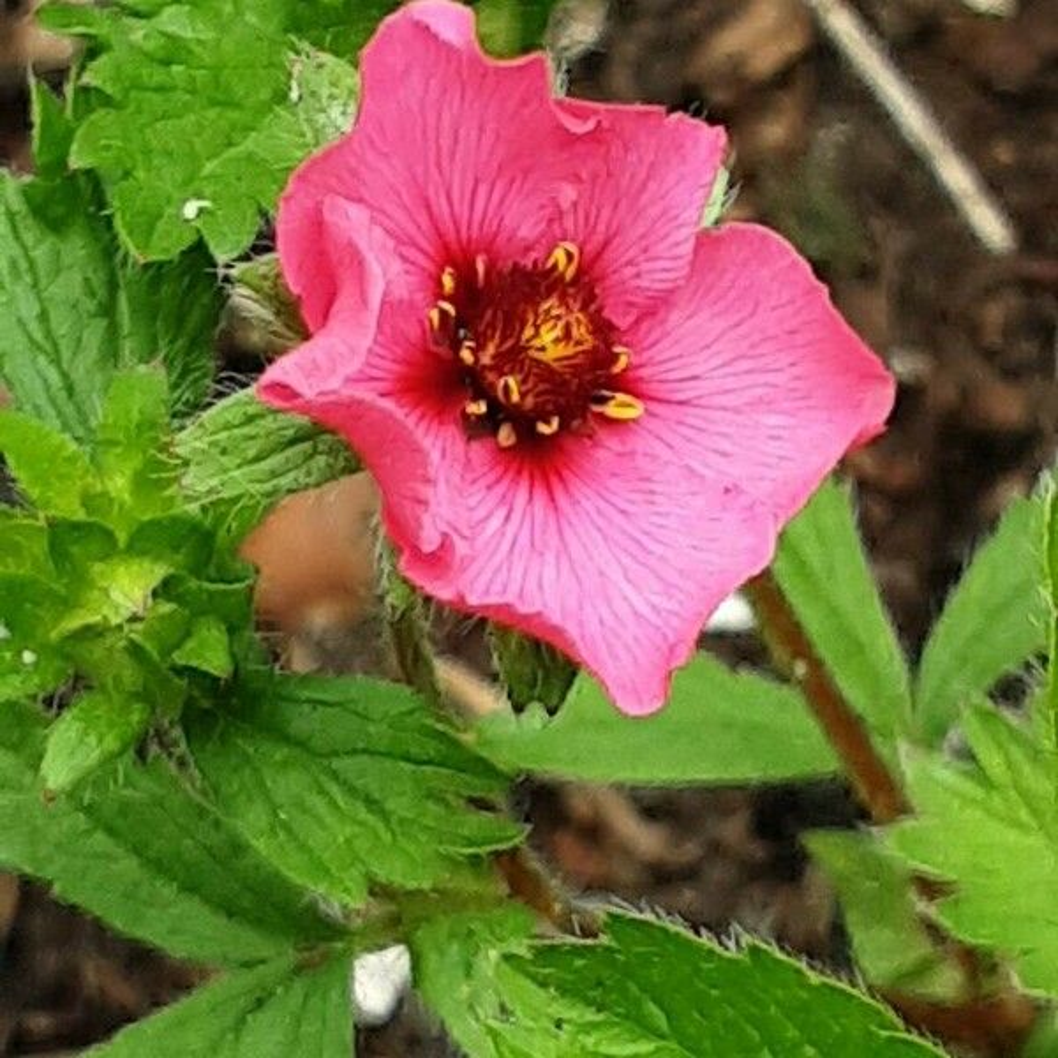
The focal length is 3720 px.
(1) What's nearer the camera in this picture, the green leaf at (683, 1004) or the white pebble at (379, 984)?
Solution: The green leaf
(2) Can you tell how far the flower center at (531, 348) is from the camera in inches? Round it.
Solution: 6 inches
